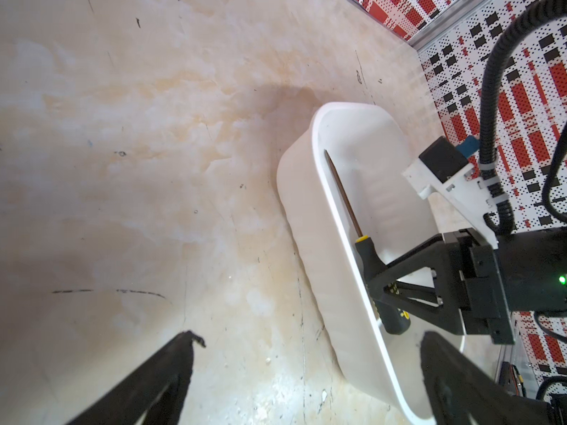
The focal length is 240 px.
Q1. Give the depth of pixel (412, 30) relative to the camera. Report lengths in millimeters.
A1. ~605 millimeters

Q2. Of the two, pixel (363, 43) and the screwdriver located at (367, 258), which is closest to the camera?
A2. the screwdriver located at (367, 258)

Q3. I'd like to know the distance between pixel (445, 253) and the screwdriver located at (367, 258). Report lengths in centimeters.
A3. ~7.1 centimeters

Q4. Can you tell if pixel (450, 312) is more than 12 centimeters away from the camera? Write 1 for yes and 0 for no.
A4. 1

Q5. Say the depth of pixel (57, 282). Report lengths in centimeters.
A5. ~12.8 centimeters

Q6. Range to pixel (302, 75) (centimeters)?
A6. ~28.9 centimeters

